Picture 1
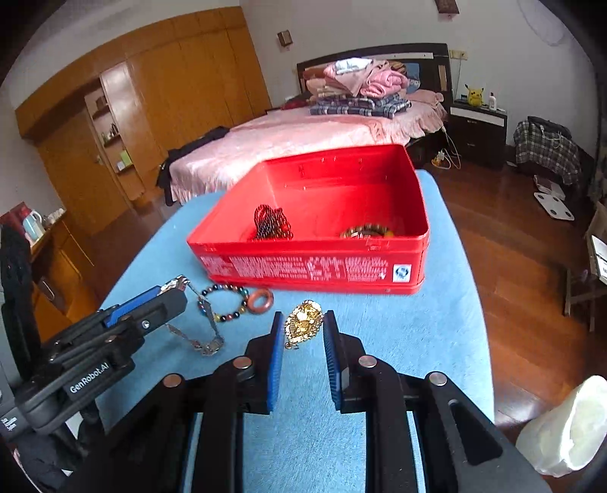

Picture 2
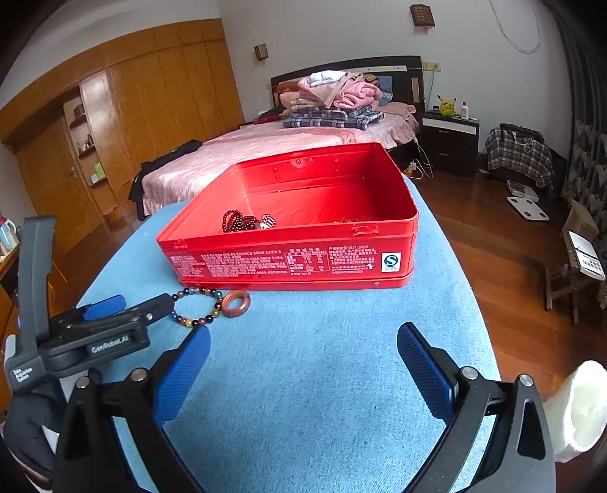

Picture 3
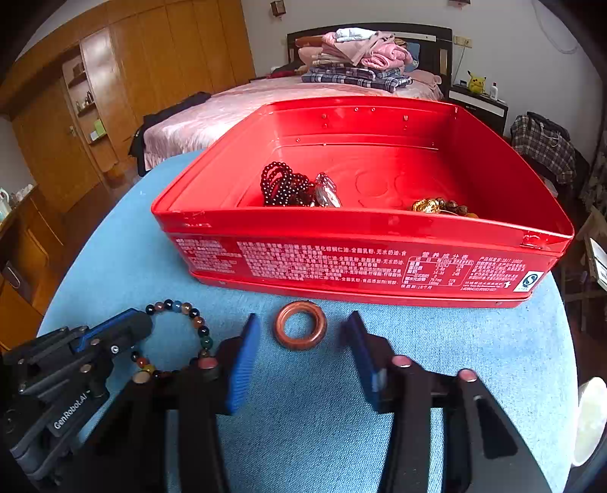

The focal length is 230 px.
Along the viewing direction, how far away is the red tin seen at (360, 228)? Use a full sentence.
The camera is separated from the red tin seen at (360, 228) by 8.7 centimeters.
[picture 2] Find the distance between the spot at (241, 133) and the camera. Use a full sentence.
The camera sees the spot at (241, 133) at a depth of 173.5 centimeters.
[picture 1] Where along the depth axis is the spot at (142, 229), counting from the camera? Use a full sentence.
Relative to the camera, the spot at (142, 229) sits at a depth of 205.8 centimeters.
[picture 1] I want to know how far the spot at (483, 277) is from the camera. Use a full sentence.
The camera sees the spot at (483, 277) at a depth of 71.5 centimeters.
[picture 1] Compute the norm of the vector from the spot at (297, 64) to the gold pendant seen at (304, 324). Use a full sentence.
Measured point to point, the spot at (297, 64) and the gold pendant seen at (304, 324) are 340.1 centimeters apart.
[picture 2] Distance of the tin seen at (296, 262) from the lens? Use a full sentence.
The scene depth at the tin seen at (296, 262) is 18.6 centimeters.
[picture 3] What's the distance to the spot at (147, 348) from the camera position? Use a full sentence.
The spot at (147, 348) lies at roughly 12.6 centimeters from the camera.
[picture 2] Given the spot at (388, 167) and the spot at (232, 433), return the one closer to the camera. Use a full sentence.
In the comparison between the spot at (388, 167) and the spot at (232, 433), the closer to the camera is the spot at (232, 433).
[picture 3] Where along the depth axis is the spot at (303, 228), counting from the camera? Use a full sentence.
By my estimate, the spot at (303, 228) is 9.4 centimeters from the camera.
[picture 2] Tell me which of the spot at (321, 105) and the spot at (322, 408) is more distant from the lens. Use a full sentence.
Of the spot at (321, 105) and the spot at (322, 408), the more remote from the camera is the spot at (321, 105).
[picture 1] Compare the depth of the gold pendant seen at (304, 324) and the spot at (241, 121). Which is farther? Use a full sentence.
Of the gold pendant seen at (304, 324) and the spot at (241, 121), the more distant from the viewpoint is the spot at (241, 121).
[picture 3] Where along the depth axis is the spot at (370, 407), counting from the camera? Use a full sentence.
By my estimate, the spot at (370, 407) is 9.3 centimeters from the camera.
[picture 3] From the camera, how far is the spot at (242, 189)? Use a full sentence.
By my estimate, the spot at (242, 189) is 20.9 centimeters from the camera.
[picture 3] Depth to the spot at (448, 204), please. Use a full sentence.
By my estimate, the spot at (448, 204) is 16.1 centimeters from the camera.
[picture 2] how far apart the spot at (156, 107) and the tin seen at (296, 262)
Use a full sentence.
The tin seen at (296, 262) lies at a distance from the spot at (156, 107) of about 340.5 centimeters.
